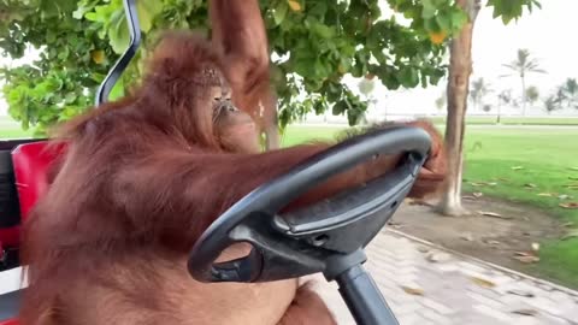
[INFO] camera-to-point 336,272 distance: 7 ft.
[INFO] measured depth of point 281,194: 7 ft.
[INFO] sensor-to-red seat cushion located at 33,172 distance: 12 ft.
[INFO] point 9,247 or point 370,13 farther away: Point 370,13.
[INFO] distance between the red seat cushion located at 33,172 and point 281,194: 6 ft.
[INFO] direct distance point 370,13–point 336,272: 11 ft.
